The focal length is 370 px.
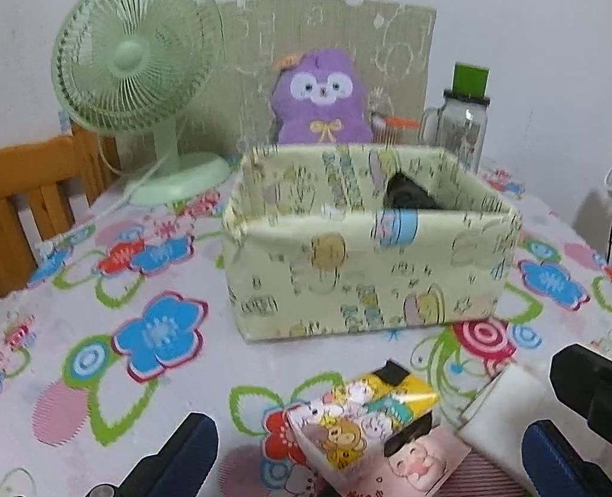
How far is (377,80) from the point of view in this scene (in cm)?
59.0

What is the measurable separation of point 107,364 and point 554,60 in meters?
0.841

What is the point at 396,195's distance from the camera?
0.320 metres

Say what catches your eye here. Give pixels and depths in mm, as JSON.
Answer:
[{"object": "green lid", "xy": [470, 82], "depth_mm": 466}, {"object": "green desk fan", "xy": [141, 73], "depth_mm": 362}, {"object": "pale yellow patterned box", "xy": [363, 258], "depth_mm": 220}, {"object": "pink tissue pack", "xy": [394, 492], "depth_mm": 152}, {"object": "purple plush toy", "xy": [319, 97], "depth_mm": 507}, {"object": "yellow tissue pack", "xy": [363, 419], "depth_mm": 169}]

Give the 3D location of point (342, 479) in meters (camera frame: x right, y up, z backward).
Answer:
(0.014, -0.107, -0.148)

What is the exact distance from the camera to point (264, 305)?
0.236m

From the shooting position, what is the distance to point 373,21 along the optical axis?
534 millimetres

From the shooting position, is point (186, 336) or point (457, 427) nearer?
point (457, 427)

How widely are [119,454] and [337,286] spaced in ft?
0.593

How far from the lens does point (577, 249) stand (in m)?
0.374

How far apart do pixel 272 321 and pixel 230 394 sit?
57mm

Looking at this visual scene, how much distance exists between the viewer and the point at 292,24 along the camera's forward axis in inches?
21.12

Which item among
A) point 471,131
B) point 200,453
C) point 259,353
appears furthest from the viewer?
point 471,131

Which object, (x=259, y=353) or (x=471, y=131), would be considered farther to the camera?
(x=471, y=131)

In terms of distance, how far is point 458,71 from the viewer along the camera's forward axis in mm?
471

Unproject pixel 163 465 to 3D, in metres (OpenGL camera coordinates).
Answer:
(-0.039, -0.053, -0.077)

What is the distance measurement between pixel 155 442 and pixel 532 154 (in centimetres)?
79.7

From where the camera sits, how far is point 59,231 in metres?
0.659
